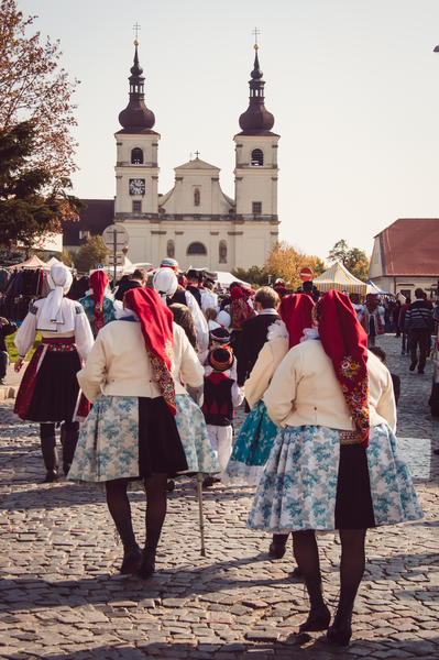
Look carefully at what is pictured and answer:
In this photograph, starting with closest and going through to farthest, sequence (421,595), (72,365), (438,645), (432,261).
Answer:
(438,645)
(421,595)
(72,365)
(432,261)

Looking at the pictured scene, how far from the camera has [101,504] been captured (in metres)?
6.72

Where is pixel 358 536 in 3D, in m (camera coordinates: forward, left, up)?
(3.93, -0.68, -1.01)

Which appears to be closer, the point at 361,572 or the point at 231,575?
the point at 361,572

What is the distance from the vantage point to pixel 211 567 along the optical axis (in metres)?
5.11

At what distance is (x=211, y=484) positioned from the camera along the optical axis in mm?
7645

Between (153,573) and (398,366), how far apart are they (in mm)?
17367

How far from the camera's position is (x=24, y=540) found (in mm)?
5621

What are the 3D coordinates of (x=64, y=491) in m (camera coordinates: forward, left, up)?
(7.17, 1.39, -1.45)

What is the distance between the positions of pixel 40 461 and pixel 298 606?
4714mm

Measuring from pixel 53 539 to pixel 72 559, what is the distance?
1.57 ft

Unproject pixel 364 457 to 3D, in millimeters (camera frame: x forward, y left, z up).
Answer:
(3953, -718, -629)

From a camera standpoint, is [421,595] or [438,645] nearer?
[438,645]

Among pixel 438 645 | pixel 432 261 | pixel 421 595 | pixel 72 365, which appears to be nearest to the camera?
pixel 438 645

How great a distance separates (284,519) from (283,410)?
532 millimetres

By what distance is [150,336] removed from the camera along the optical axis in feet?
15.7

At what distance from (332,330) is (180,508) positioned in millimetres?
3227

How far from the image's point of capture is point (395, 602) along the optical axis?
4.48 metres

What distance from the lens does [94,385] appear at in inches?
192

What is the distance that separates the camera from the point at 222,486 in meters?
7.59

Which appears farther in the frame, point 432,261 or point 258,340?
point 432,261

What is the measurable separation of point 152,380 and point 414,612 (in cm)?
199

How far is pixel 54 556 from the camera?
5293 mm
